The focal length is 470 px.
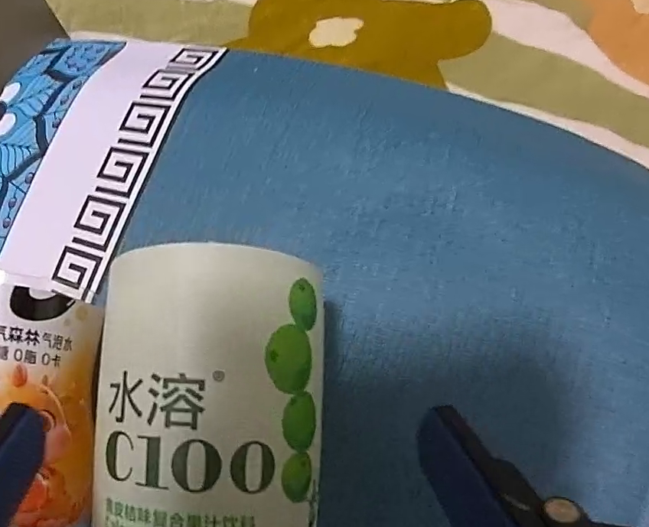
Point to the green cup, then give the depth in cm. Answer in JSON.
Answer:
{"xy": [207, 446], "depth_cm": 9.4}

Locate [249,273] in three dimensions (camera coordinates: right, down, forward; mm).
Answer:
(-18, 2, 110)

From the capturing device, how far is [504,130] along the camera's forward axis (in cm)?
18.2

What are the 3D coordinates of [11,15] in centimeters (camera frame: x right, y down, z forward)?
(-34.0, -29.5, 39.5)

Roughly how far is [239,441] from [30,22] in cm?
57.3

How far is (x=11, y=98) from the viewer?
215mm

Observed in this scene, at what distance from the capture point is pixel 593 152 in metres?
0.18

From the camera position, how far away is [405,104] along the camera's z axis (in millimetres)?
191

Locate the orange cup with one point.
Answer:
(17, 392)

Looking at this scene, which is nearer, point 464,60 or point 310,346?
point 310,346

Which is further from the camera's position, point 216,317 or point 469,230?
point 469,230

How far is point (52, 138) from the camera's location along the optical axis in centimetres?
20.1

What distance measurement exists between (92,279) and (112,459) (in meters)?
0.10

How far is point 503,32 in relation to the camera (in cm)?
40.7

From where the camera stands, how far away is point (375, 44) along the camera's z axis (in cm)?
41.8

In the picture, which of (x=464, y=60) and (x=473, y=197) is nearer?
(x=473, y=197)

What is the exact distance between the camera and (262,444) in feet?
0.32

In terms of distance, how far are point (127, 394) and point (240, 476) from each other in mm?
32

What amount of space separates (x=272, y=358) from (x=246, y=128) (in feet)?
0.39
